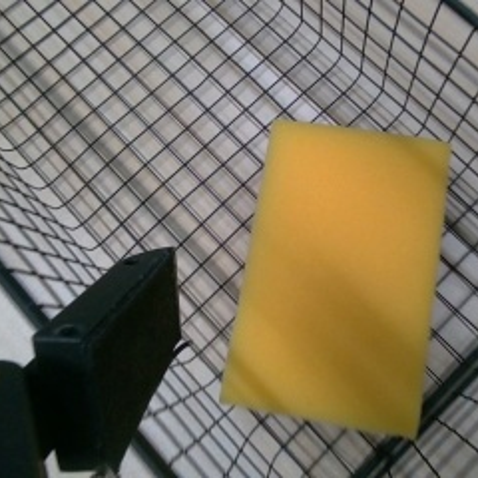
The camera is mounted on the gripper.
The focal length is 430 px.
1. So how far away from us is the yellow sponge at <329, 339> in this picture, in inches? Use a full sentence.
Looking through the camera, the yellow sponge at <329, 339> is about 5.9in away.
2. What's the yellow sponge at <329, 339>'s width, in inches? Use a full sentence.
The estimated width of the yellow sponge at <329, 339> is 2.6in.
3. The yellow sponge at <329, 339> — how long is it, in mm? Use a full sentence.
The longest measurement of the yellow sponge at <329, 339> is around 105mm.
